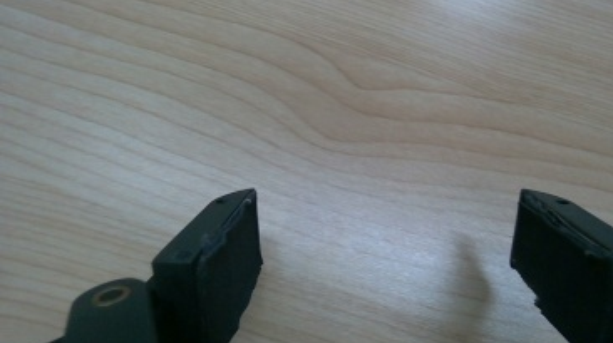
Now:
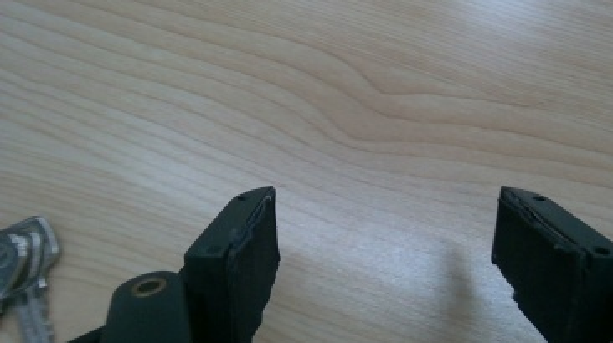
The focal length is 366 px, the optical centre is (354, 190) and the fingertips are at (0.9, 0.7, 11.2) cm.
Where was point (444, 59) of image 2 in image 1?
[425, 51]
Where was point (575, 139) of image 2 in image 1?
[563, 137]
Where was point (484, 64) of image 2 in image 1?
[468, 56]
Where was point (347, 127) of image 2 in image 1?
[322, 128]
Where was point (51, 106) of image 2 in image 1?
out of view
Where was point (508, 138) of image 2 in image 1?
[495, 136]
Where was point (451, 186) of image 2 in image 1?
[438, 191]
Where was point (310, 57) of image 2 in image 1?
[279, 48]
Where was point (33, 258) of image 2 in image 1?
out of view
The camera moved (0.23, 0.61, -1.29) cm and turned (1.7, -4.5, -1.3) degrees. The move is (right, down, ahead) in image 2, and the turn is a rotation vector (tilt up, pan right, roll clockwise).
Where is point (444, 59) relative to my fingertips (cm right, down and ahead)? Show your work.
Same point in image 1: (425, 51)
Lens distortion: small
Corrected for the turn = (425, 51) rotated by (-1.7, 4.5, 1.3) degrees = (457, 63)
Disparity in x = 457 − 444 = 13 px
Pixels from centre = 457 − 354 = 103 px
Depth = (focal length × move right − pixels from centre × move ahead) ÷ disparity = (366 × 0.23 − 103 × (-1.29)) ÷ 13 = (84.18 − (-132.87)) ÷ 13 = 217.05 ÷ 13 = 16.7 cm
Right of the camera = (x − centre x) × depth ÷ focal length = (444 − 354) × 16.7 ÷ 366 = 4.1 cm
Down from the camera = (y − centre y) × depth ÷ focal length = (59 − 190) × 16.7 ÷ 366 = -6.0 cm
Offset = (right, down, depth) − fingertips = (4.1, -6.0, 16.7) − (0.9, 0.7, 11.2) = (3.2, -6.7, 5.5) cm
Between the fingers? no
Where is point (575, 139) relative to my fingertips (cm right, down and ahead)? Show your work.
Same point in image 1: (563, 137)
Lens distortion: small
Corrected for the turn = (563, 137) rotated by (-1.7, 4.5, 1.3) degrees = (603, 151)
Disparity in x = 603 − 575 = 28 px
Pixels from centre = 603 − 354 = 249 px
Depth = (focal length × move right − pixels from centre × move ahead) ÷ disparity = (366 × 0.23 − 249 × (-1.29)) ÷ 28 = (84.18 − (-321.21)) ÷ 28 = 405.39 ÷ 28 = 14.5 cm
Right of the camera = (x − centre x) × depth ÷ focal length = (575 − 354) × 14.5 ÷ 366 = 8.8 cm
Down from the camera = (y − centre y) × depth ÷ focal length = (139 − 190) × 14.5 ÷ 366 = -2.0 cm
Offset = (right, down, depth) − fingertips = (8.8, -2.0, 14.5) − (0.9, 0.7, 11.2) = (7.9, -2.7, 3.3) cm
Between the fingers? no
